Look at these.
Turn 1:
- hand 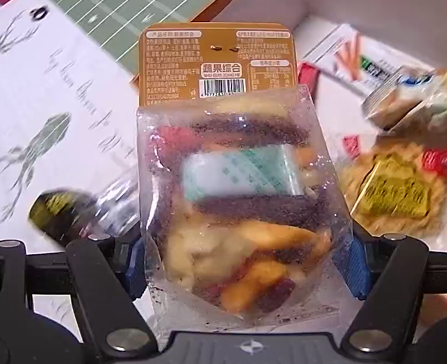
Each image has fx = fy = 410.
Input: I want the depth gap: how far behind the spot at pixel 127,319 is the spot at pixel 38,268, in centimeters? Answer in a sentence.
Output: Along the optical axis, the spot at pixel 38,268 lies beyond the spot at pixel 127,319 by 2.3 centimetres.
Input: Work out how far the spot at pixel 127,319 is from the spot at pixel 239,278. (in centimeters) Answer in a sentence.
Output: The real-world distance between the spot at pixel 127,319 and the spot at pixel 239,278 is approximately 5.1 centimetres.
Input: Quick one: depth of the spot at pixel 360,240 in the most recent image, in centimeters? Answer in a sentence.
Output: Along the camera's viewing axis, the spot at pixel 360,240 in the most recent image is 11.5 centimetres out.
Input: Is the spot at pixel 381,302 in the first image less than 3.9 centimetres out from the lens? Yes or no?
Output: No
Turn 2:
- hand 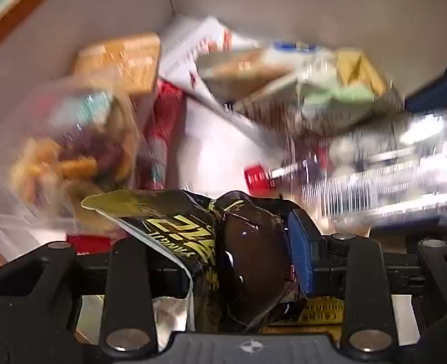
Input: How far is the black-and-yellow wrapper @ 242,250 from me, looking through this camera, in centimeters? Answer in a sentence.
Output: The distance between the camera and the black-and-yellow wrapper @ 242,250 comes out to 12.2 centimetres.
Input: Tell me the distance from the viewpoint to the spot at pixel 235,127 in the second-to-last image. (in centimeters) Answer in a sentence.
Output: The estimated depth of the spot at pixel 235,127 in the second-to-last image from the camera is 13.8 centimetres.
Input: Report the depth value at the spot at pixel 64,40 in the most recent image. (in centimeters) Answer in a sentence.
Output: The spot at pixel 64,40 in the most recent image appears at a camera distance of 23.5 centimetres.
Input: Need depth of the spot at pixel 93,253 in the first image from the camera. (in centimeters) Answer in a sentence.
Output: The depth of the spot at pixel 93,253 in the first image is 10.1 centimetres.
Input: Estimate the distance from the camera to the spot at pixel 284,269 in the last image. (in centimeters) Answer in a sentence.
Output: The camera sees the spot at pixel 284,269 in the last image at a depth of 12.4 centimetres.
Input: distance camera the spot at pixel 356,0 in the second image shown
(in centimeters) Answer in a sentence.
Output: The camera is separated from the spot at pixel 356,0 in the second image shown by 20.3 centimetres.
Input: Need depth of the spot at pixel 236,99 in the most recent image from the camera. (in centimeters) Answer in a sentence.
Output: The camera sees the spot at pixel 236,99 in the most recent image at a depth of 20.8 centimetres.
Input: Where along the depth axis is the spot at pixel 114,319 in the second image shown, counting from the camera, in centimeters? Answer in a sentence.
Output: The camera sees the spot at pixel 114,319 in the second image shown at a depth of 7.1 centimetres.
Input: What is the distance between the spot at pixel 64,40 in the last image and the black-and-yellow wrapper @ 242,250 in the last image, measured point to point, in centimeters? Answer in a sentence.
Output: From the spot at pixel 64,40 in the last image to the black-and-yellow wrapper @ 242,250 in the last image it is 18.8 centimetres.
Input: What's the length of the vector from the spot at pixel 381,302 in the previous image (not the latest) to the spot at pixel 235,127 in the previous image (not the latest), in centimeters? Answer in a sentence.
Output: The straight-line distance between the spot at pixel 381,302 in the previous image (not the latest) and the spot at pixel 235,127 in the previous image (not the latest) is 8.2 centimetres.
